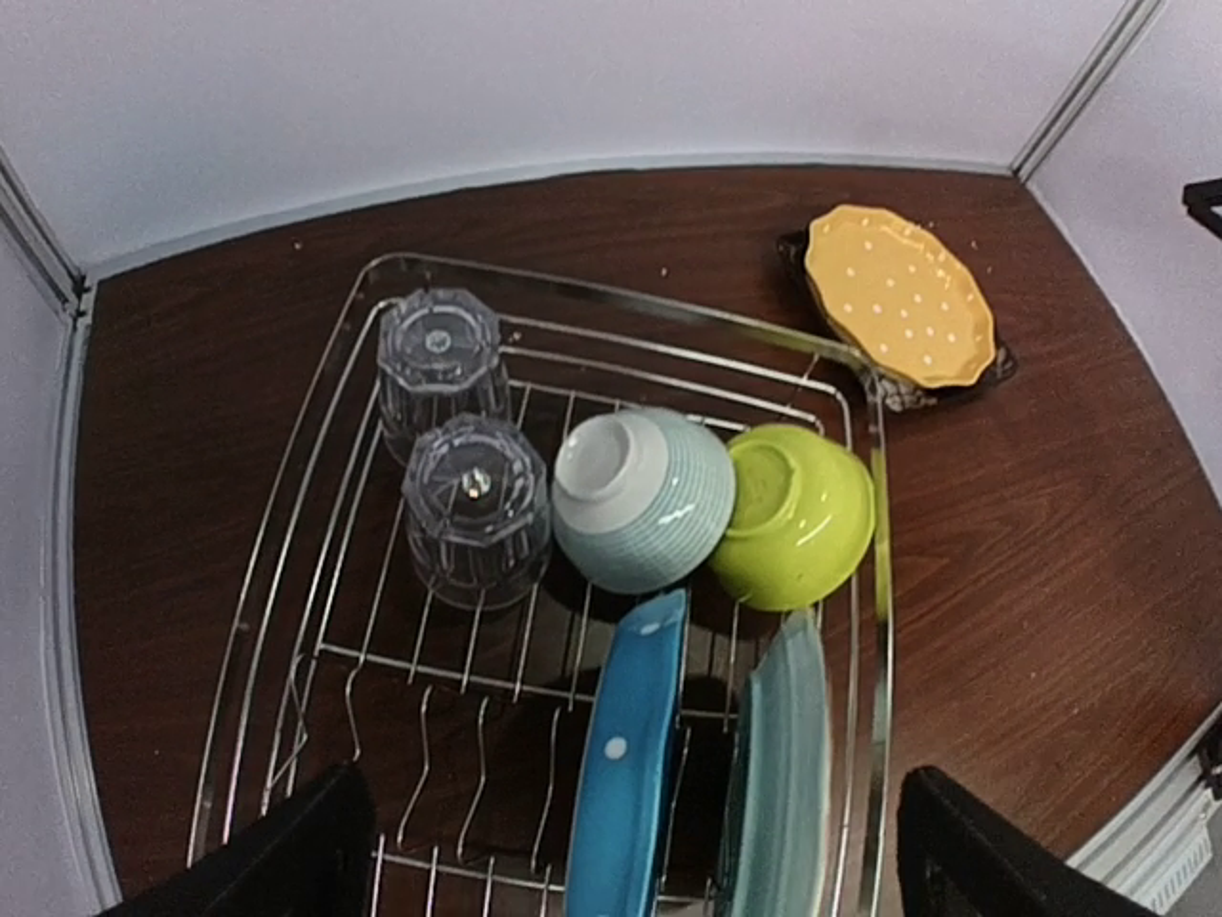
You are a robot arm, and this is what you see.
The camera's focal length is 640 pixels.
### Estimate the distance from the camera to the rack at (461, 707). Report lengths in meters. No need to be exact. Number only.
0.35

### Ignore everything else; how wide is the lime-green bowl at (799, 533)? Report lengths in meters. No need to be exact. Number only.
0.08

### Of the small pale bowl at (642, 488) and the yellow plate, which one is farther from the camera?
yellow plate

